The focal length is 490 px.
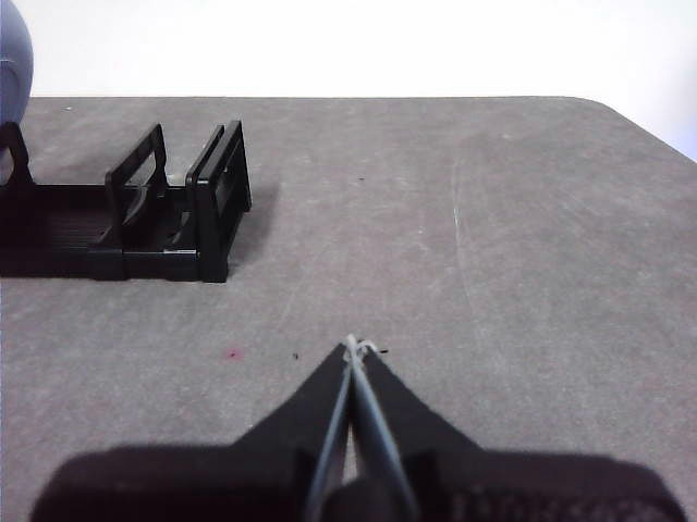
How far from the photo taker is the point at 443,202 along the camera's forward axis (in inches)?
17.65

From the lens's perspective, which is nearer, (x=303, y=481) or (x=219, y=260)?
(x=303, y=481)

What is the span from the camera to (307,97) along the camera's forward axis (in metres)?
0.711

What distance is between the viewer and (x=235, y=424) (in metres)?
0.245

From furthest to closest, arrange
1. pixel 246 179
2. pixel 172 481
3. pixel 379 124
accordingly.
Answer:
pixel 379 124 → pixel 246 179 → pixel 172 481

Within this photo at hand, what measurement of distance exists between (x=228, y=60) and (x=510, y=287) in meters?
0.527

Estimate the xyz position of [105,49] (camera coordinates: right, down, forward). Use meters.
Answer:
(-0.337, -0.282, 0.660)

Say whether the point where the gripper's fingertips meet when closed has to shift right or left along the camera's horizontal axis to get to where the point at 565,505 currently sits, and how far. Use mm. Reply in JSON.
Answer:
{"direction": "right", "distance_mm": 23}

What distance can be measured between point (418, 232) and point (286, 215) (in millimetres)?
114

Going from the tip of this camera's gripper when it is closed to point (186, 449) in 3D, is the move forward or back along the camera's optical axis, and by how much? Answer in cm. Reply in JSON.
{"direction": "back", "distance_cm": 7.6}

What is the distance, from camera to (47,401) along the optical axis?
25.3 centimetres

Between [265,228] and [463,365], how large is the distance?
8.06 inches

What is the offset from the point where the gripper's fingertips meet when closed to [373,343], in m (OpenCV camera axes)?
(0.010, 0.025, 0.161)

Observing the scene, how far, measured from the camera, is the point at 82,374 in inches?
10.62

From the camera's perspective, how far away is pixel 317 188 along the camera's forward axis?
1.537 ft

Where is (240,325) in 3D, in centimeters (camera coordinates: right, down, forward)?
(-7.3, 4.2, 30.7)

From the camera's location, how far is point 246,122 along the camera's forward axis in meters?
0.621

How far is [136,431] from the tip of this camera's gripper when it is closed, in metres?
0.163

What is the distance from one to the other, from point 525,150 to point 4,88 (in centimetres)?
48.8

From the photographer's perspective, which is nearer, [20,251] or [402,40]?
[20,251]

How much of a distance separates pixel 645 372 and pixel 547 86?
55.3cm

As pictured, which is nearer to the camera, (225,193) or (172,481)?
(172,481)

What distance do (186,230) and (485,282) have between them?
0.214m

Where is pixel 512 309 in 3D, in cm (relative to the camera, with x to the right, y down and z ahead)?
(10.2, 3.3, 32.5)

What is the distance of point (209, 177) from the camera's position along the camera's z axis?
31.1 centimetres

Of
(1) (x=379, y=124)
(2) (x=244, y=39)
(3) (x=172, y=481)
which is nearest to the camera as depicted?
(3) (x=172, y=481)

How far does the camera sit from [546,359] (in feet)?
0.944
